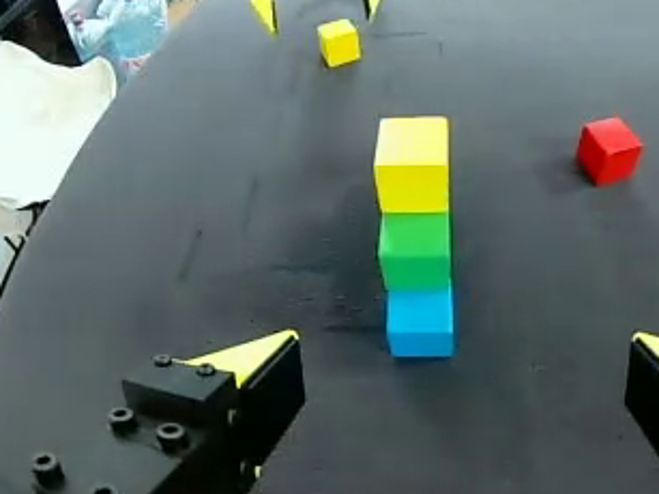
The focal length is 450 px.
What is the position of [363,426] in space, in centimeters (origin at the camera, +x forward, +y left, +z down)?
(21.0, -1.2, 8.8)

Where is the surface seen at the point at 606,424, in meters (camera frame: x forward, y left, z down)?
(0.177, -0.124, 0.092)

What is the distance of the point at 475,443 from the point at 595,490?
62mm

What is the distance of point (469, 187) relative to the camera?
0.279 meters

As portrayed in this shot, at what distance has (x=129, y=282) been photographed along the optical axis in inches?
11.45

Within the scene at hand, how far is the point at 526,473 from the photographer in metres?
0.177

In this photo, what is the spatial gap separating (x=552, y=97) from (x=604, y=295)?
18.2 centimetres

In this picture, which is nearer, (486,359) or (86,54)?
(486,359)

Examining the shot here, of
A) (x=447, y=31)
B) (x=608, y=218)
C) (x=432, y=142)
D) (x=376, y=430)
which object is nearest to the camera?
(x=432, y=142)

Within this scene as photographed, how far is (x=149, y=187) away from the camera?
34.2 centimetres

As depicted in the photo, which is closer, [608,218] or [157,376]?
[157,376]

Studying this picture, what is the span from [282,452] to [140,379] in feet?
0.499

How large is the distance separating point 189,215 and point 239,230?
46 mm

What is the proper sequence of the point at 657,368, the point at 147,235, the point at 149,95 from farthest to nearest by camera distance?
the point at 149,95 → the point at 147,235 → the point at 657,368

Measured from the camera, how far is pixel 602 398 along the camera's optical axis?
0.607ft

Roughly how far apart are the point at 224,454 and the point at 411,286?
14.6 cm

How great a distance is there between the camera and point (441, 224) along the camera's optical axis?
0.644 ft

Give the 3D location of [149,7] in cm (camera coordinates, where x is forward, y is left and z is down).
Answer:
(171.2, 88.0, -98.5)

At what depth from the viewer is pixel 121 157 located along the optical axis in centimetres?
37.5

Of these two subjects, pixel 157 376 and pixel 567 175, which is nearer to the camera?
pixel 157 376

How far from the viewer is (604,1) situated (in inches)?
15.65

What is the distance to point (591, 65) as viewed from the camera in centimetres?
33.0

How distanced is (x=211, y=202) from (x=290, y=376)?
0.750ft
